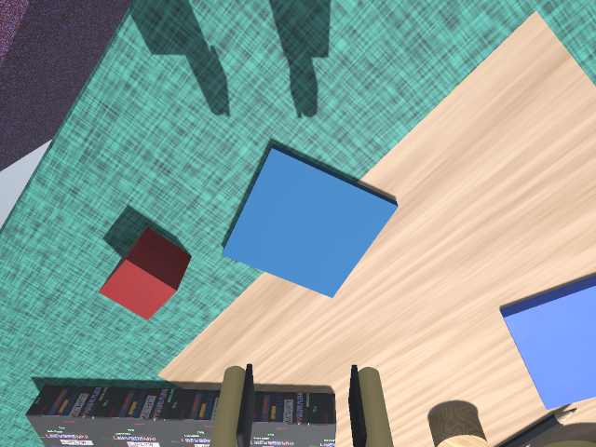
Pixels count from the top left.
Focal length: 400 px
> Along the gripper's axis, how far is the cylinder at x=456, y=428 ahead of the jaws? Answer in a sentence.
Moving straight along its axis, the tool tip reaches the level of the cylinder at x=456, y=428 after 9.5 cm.
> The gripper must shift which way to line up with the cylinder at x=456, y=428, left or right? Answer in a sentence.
To bring the tool in line with the cylinder at x=456, y=428, nudge it right.
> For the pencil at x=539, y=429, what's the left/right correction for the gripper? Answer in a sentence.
The sideways correction needed to align the end effector with the pencil at x=539, y=429 is 18.4 cm right.
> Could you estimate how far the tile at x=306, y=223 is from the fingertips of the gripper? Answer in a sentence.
The straight-line distance between the gripper tips and the tile at x=306, y=223 is 10.4 cm.
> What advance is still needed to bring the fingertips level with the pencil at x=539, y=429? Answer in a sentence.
In the pointing direction, the distance still to close between the jaws and the pencil at x=539, y=429 is 10.5 cm.
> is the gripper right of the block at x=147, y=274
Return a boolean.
true
